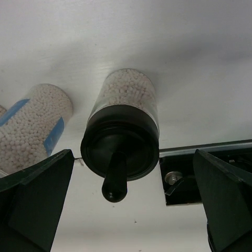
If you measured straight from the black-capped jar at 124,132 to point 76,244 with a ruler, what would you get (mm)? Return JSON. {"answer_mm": 423}
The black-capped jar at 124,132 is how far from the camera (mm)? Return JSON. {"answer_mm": 146}
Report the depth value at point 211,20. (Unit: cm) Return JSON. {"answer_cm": 19.7}
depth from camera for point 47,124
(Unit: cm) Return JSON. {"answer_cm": 20.4}
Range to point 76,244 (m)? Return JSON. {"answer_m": 0.462}
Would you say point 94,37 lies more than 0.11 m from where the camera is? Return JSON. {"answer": true}
